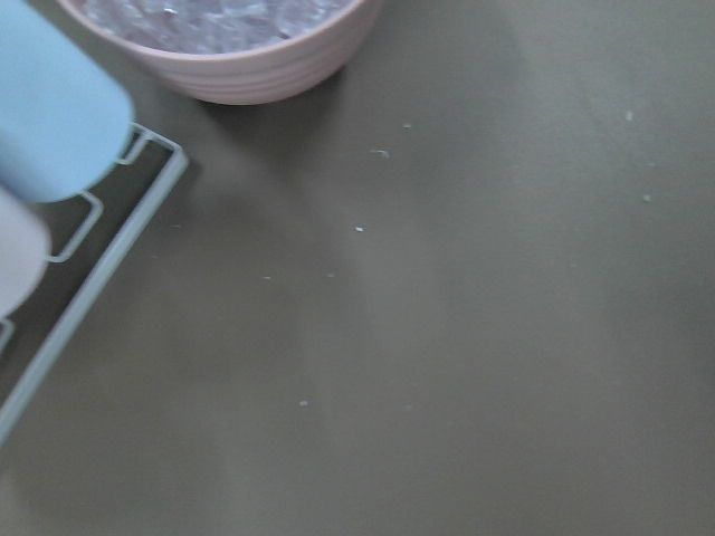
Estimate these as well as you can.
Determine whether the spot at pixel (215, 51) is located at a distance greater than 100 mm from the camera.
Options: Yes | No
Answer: Yes
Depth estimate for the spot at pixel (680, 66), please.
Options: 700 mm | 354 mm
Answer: 354 mm
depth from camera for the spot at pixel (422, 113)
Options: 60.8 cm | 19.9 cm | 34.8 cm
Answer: 34.8 cm
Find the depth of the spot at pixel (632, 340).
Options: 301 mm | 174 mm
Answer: 301 mm
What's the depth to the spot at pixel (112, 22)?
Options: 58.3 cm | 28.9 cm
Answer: 28.9 cm
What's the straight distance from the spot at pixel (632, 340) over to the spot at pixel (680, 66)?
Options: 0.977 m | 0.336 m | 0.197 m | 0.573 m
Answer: 0.197 m
